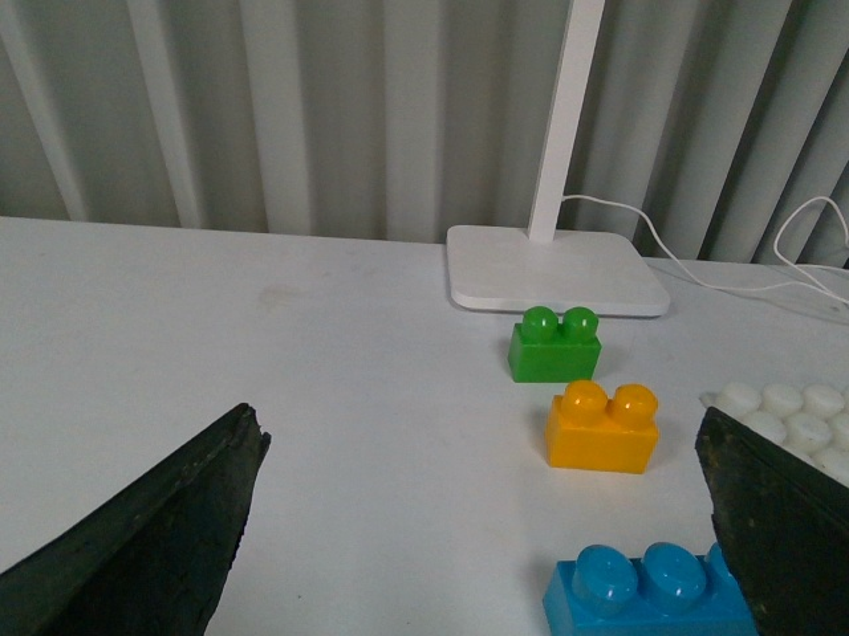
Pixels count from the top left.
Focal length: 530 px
How far does the arm still need to advance before the fingertips are even with the yellow block seen at (604,427), in cm?
around 17.6 cm

Sideways distance, fingertips to the yellow block seen at (604,427), in cm?
right by 10.3 cm

